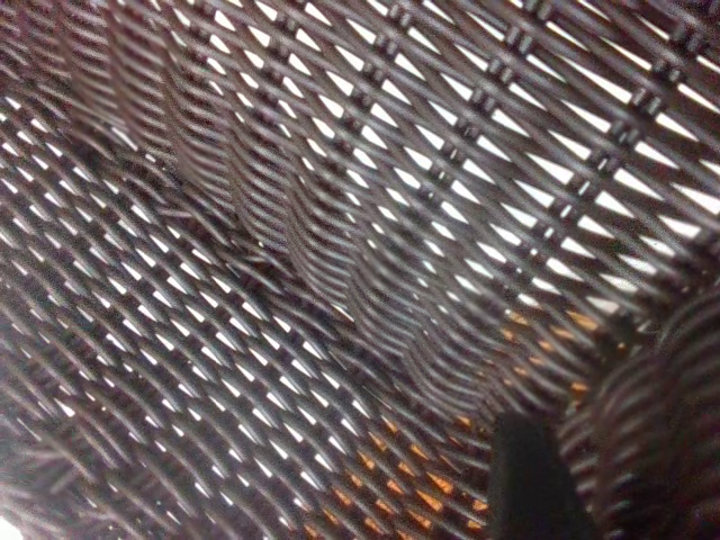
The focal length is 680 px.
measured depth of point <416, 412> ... 18.5 cm
